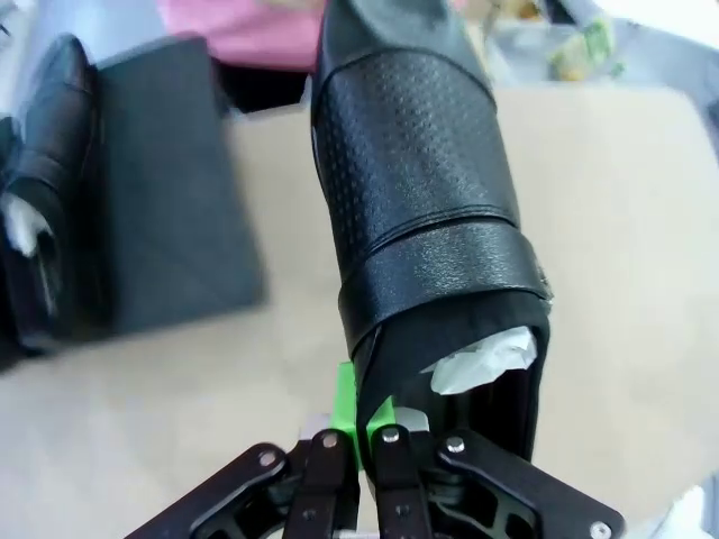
Query: From the camera's point of view, which is nearer: the glossy black shoe @ column 415, row 190 or the surface at column 128, row 73?
Result: glossy black shoe @ column 415, row 190
Query: From the camera's point of view, which is nearer: the surface at column 639, row 476 or the surface at column 194, row 53?
Result: surface at column 194, row 53
